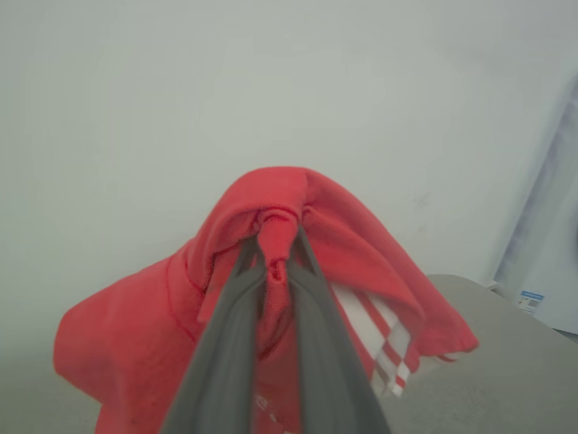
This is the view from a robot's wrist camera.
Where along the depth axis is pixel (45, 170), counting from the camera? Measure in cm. about 40.1 cm
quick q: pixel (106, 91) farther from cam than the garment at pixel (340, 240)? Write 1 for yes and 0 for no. 1
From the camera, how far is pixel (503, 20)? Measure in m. about 0.667 m
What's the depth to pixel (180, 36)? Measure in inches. about 16.2 in
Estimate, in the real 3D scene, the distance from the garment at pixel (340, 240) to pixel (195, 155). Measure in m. about 0.410 m
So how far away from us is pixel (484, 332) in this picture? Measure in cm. about 49.1 cm
